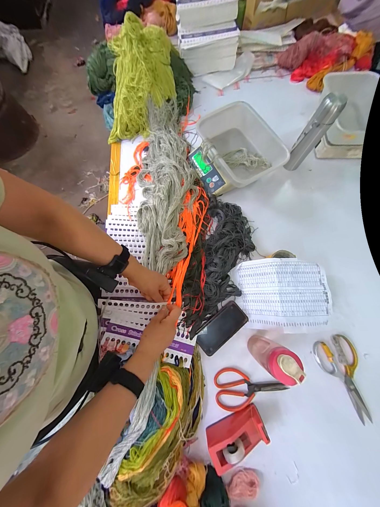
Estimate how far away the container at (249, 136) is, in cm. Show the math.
Edges: (225, 105), (259, 178)
Physical size parallel to the image plane ≈ 27.2 cm
Apparent size = √((259 − 225)² + (178 − 105)²) = 81 px
Focal length ≈ 170 px
Distance = focal length × physical size / apparent size = 170 × 27.2 / 81 = 57.1 cm
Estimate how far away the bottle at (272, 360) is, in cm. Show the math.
Edges: (250, 337), (302, 381)
Physical size parallel to the image plane ≈ 17.1 cm
Apparent size = √((302 − 250)² + (381 − 337)²) = 68 px
Distance = focal length × physical size / apparent size = 170 × 17.1 / 68 = 42.8 cm
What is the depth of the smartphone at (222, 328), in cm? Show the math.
Edges: (200, 347), (241, 308)
Physical size parallel to the image plane ≈ 17.2 cm
Apparent size = √((241 − 200)² + (347 − 308)²) = 57 px
Distance = focal length × physical size / apparent size = 170 × 17.2 / 57 = 51.3 cm
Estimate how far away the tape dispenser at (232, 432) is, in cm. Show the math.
Edges: (209, 454), (264, 425)
Physical size parallel to the image plane ≈ 15.8 cm
Apparent size = √((264 − 209)² + (454 − 425)²) = 62 px
Distance = focal length × physical size / apparent size = 170 × 15.8 / 62 = 43.3 cm
